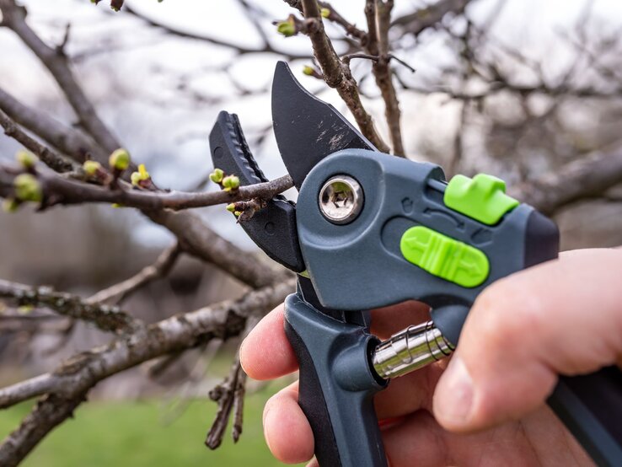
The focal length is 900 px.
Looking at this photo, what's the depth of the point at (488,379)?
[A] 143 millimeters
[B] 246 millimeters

B

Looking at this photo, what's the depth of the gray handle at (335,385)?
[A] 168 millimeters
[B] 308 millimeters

B

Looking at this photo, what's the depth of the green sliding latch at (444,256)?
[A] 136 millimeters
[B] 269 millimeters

B

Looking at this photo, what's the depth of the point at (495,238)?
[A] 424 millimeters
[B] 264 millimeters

B

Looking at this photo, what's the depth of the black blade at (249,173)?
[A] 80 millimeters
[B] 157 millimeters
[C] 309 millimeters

C

